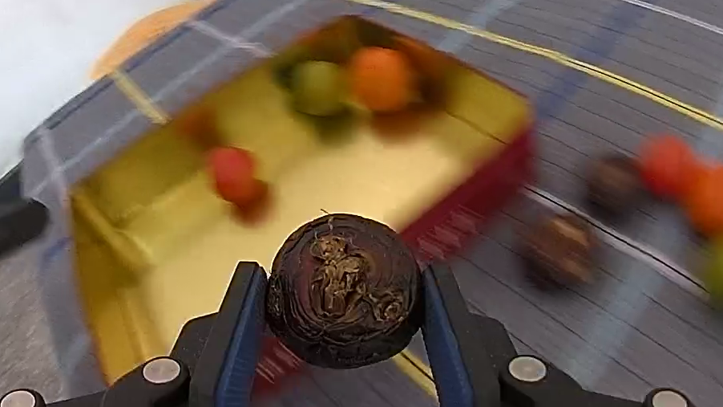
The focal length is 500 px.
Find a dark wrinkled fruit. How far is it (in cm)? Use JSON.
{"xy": [343, 300], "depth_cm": 10.2}
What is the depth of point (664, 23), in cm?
30.8
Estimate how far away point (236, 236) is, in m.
0.284
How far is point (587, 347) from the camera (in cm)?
17.7
